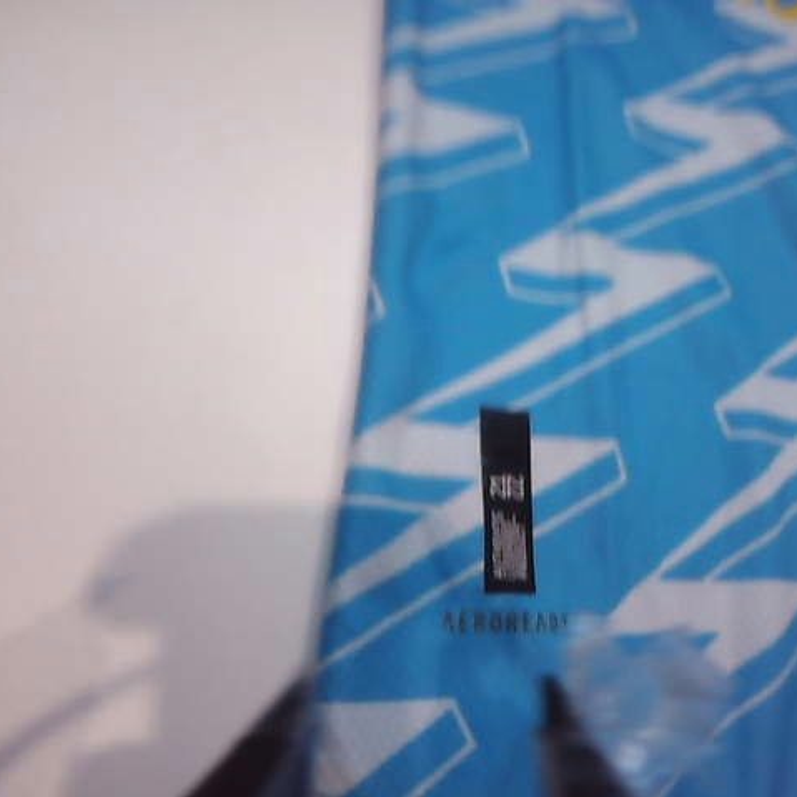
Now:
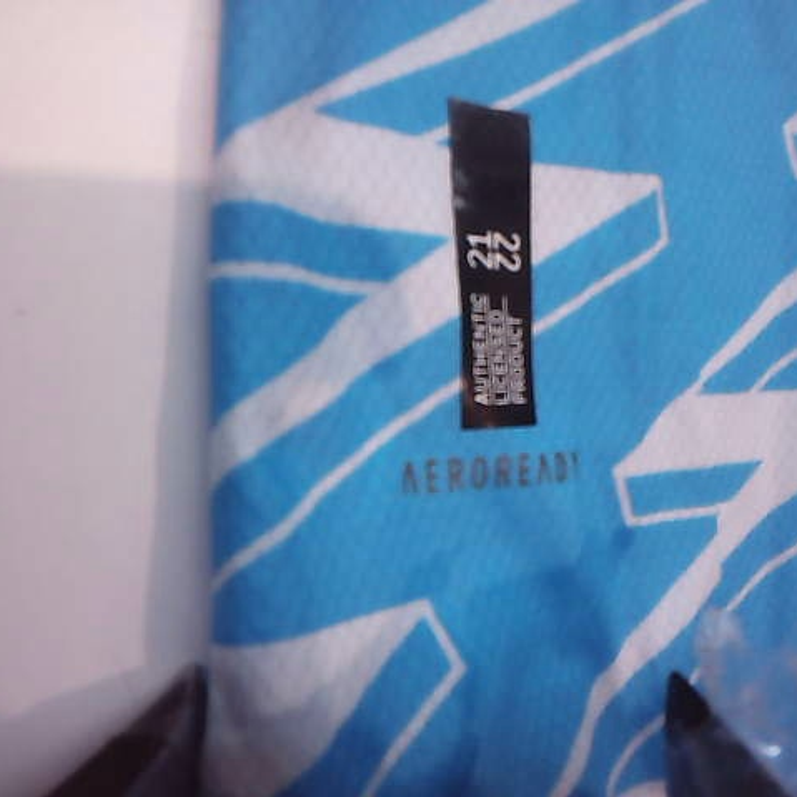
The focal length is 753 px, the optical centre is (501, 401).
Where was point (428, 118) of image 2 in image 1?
[469, 417]
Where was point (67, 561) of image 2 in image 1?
[263, 654]
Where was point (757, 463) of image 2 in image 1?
[715, 634]
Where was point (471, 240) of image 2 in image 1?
[492, 481]
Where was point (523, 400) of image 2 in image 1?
[526, 577]
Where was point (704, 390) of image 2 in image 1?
[664, 577]
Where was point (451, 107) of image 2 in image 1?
[481, 410]
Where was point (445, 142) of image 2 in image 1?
[477, 429]
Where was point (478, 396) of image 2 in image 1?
[495, 573]
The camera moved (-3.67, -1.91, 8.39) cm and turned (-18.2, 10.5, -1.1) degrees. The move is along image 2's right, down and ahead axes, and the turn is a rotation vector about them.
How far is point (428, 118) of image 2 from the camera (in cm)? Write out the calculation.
In image 1: (469, 417)
Lens distortion: small
Corrected for the turn = (469, 417) rotated by (18.2, -10.5, 1.1) degrees = (324, 165)
Shift in x = 324 - 428 = -104 px
Pixels from centre = 324 - 501 = -177 px
Depth = (focal length * move right - pixels from centre * move ahead) / shift = (753 * (-3.67) - (-177) * 8.39) / (-104) = (-2763.51 - (-1485.03)) / (-104) = -1278.48 / (-104) = 12.3 cm
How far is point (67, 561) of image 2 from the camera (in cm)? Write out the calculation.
In image 1: (263, 654)
Lens distortion: small
Corrected for the turn = (263, 654) rotated by (18.2, -10.5, 1.1) degrees = (114, 409)
Shift in y = 409 - 561 = -152 px
Pixels from centre = 409 - 401 = 8 px
Depth = (focal length * move down - pixels from centre * move ahead) / shift = (753 * (-1.91) - 8 * 8.39) / (-152) = (-1438.23 - 67.12) / (-152) = -1505.35 / (-152) = 9.9 cm
